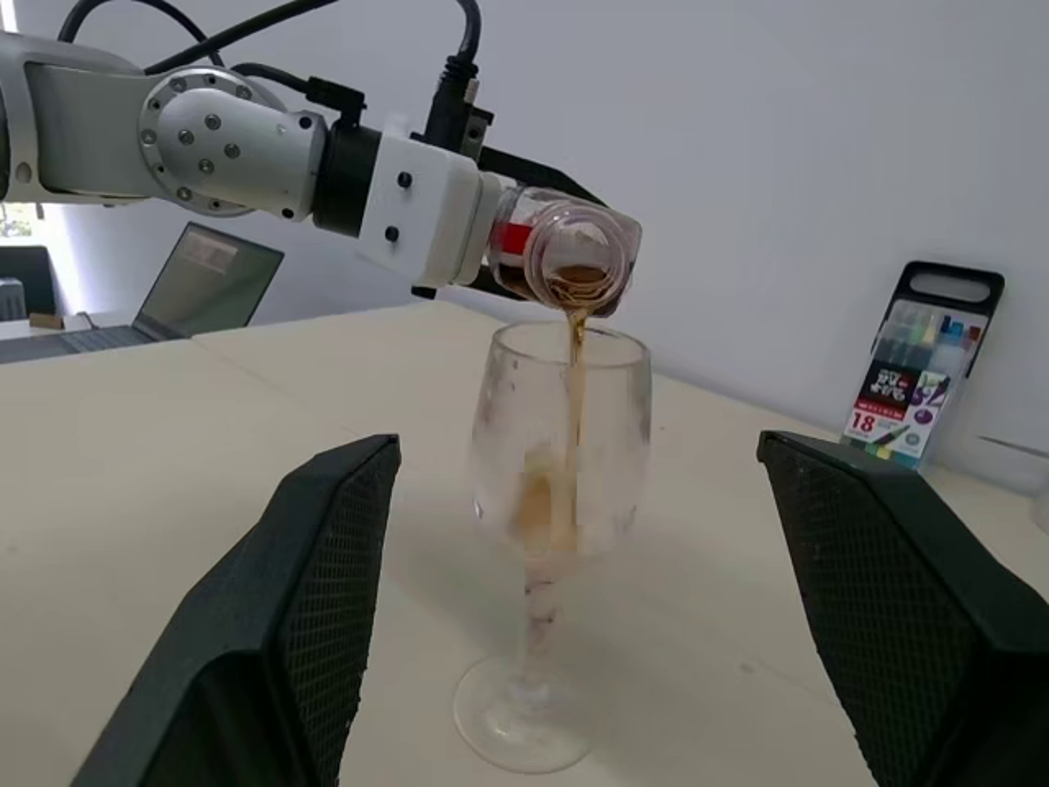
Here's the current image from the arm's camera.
Q: Looking at the bottle @ (563,250), how wide is it?
A: approx. 0.053 metres
